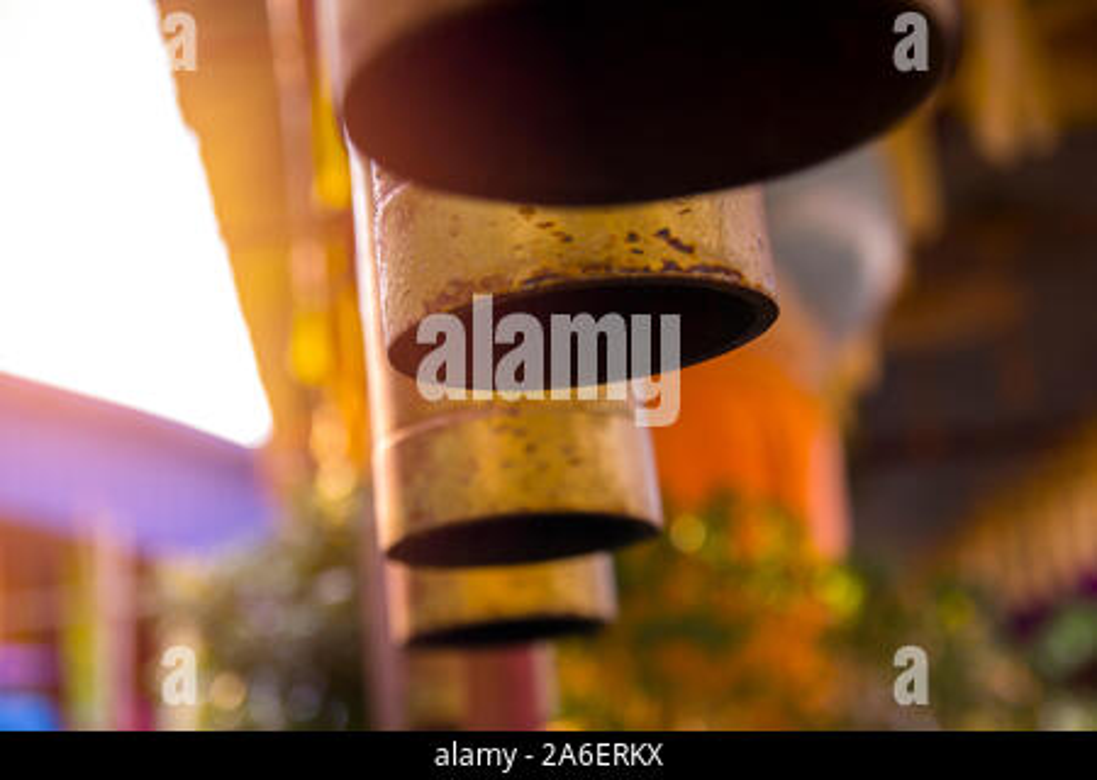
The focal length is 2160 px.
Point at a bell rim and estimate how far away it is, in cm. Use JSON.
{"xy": [605, 291], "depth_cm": 105.6}
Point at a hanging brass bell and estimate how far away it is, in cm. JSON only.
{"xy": [574, 276], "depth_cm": 100.2}
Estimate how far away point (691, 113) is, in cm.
96.9
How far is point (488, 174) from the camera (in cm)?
94.6
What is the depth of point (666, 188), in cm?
96.9
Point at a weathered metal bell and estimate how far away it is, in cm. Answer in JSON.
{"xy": [498, 466], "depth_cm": 125.1}
